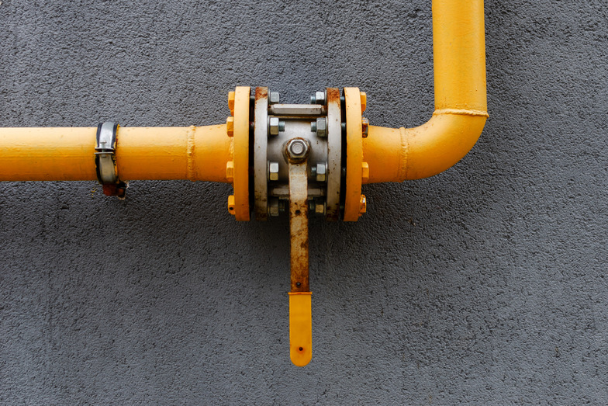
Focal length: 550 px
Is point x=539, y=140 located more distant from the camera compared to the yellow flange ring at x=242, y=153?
Yes.
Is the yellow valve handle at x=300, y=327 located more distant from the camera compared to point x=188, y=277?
No.
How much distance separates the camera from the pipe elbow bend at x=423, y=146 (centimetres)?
It's 73.2 centimetres away.
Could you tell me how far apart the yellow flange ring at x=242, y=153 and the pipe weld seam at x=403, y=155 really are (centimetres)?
It's about 21.3 centimetres.
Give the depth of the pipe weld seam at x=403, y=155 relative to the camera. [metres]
Depth: 0.731 metres.
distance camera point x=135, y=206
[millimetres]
Around 820 millimetres.
